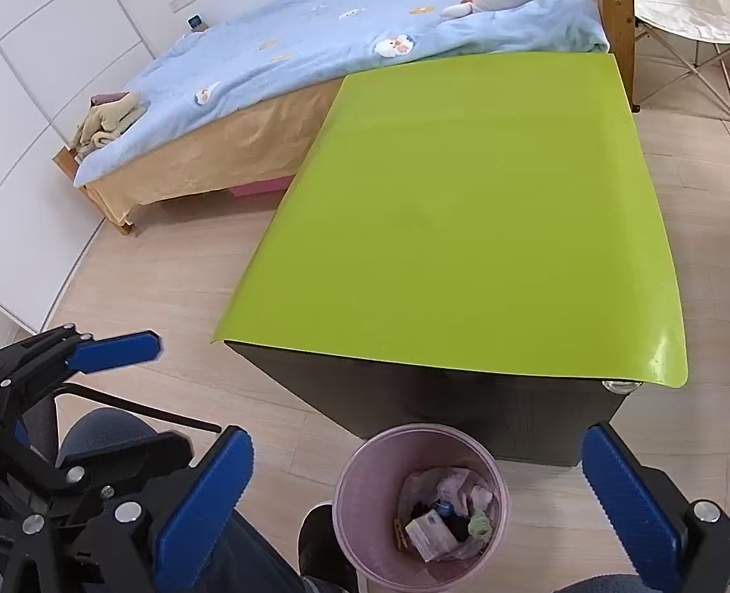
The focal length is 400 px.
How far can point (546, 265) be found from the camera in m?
0.318

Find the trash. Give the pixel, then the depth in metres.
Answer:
(447, 519), 0.518 metres

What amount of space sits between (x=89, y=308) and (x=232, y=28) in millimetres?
1435

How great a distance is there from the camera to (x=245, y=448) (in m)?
0.106

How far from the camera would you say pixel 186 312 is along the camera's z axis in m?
1.109

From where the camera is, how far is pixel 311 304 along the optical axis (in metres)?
0.389

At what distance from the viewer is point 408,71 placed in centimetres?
63.0

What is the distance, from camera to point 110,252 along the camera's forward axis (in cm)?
162.2

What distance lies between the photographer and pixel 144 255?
4.705 feet

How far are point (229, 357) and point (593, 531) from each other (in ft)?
2.840

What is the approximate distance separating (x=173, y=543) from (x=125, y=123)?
1.630 metres

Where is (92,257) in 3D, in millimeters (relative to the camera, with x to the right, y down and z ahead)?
(-1442, -219, 1712)

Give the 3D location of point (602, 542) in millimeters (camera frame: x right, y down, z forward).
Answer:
(355, 380, 440)

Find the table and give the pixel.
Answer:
(473, 191)

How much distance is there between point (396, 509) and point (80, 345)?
535mm

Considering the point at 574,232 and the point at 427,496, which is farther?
the point at 427,496

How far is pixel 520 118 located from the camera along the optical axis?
0.449 metres

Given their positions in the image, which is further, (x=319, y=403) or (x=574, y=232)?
(x=319, y=403)

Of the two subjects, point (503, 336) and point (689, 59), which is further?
point (689, 59)
